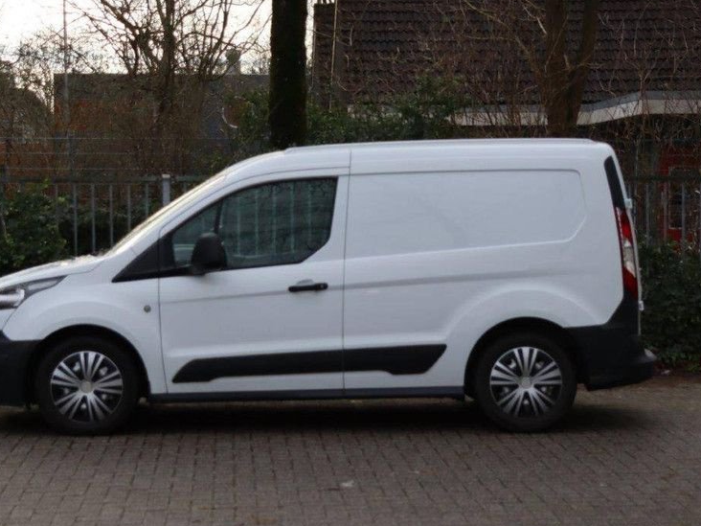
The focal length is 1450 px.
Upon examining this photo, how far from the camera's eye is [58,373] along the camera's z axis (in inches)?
387

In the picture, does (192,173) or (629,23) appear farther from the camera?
(629,23)

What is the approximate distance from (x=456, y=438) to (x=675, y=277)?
455 cm

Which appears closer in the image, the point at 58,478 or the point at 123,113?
the point at 58,478

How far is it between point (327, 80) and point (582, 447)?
54.3ft

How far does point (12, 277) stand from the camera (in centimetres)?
1023

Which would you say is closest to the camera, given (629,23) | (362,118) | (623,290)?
(623,290)

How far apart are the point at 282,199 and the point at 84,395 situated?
1.89m

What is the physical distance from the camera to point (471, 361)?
1001 cm

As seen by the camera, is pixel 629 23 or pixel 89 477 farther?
pixel 629 23

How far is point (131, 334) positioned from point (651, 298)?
18.5ft

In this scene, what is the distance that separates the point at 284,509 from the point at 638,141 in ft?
28.4

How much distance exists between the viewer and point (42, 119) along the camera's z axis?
31666 mm

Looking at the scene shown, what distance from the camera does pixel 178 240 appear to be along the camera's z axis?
392 inches

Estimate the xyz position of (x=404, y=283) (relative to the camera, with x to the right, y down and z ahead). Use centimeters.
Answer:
(37, 14, 987)

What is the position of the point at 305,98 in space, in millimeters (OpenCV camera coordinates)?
(-466, -1721, 15168)

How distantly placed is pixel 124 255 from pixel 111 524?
10.0ft

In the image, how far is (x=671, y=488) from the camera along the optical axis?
26.6 ft

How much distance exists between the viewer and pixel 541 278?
9.95m

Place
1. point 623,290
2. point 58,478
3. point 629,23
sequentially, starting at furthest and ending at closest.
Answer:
point 629,23
point 623,290
point 58,478

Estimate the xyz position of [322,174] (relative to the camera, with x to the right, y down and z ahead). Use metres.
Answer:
(-0.19, -0.61, 10.01)

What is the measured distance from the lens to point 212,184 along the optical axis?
10.1 m

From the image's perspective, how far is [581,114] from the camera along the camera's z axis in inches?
896
